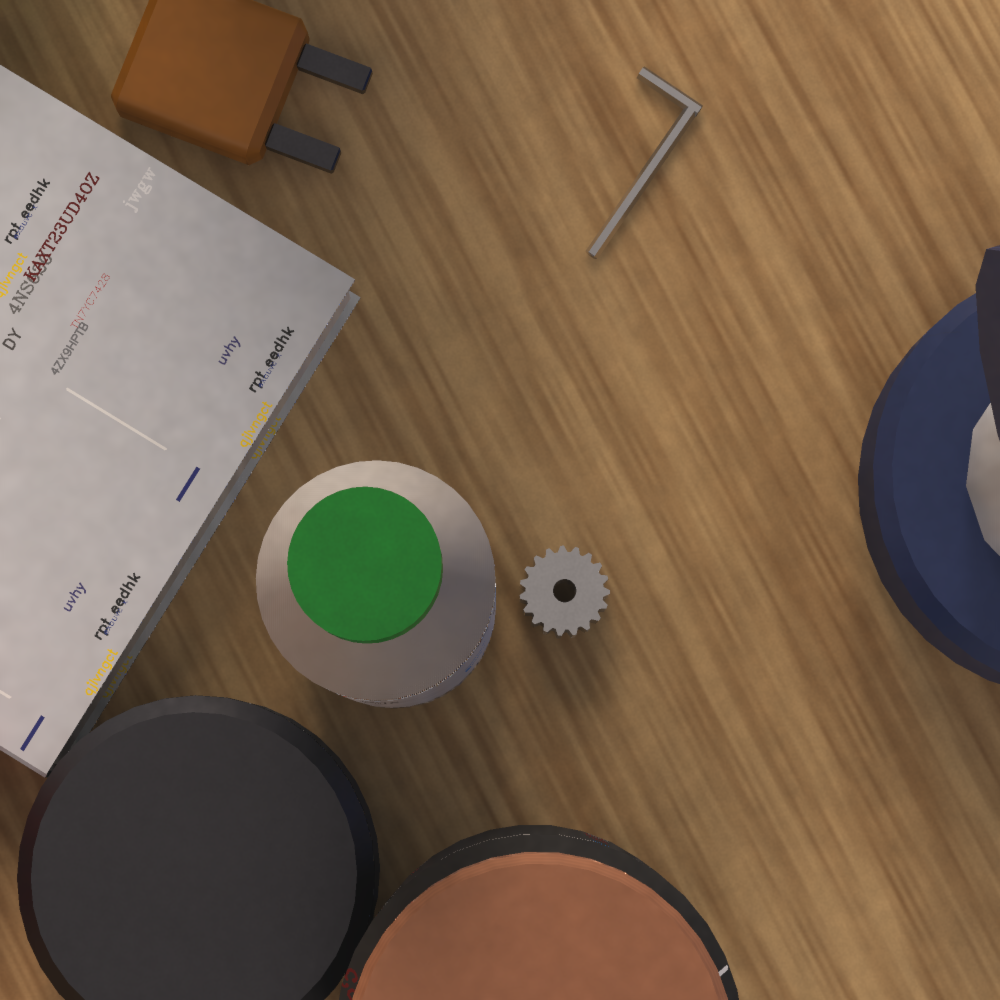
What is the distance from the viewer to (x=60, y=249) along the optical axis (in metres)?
0.645

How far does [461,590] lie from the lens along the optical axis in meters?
0.541

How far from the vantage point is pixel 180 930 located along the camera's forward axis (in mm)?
621

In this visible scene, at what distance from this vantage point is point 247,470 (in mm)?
665

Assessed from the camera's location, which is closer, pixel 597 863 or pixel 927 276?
pixel 597 863

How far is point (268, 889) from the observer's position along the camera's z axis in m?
0.622

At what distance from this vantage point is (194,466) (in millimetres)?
640

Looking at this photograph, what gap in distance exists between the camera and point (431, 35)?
67.7 cm

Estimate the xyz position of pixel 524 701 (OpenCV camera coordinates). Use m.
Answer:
(0.006, 0.051, 0.661)

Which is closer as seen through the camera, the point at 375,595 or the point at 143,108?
the point at 375,595

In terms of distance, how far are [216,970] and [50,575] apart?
10.3cm

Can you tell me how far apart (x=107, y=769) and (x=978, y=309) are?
0.242 m

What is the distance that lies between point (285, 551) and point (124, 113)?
0.172 meters

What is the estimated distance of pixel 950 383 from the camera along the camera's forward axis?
633 mm

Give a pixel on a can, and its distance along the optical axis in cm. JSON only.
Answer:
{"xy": [198, 858], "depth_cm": 62.2}

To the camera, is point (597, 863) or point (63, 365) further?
point (63, 365)

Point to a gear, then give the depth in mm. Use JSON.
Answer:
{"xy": [571, 575], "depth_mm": 648}

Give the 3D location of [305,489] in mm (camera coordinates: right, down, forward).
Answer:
(-41, -2, 556)

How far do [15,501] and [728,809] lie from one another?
0.192 m
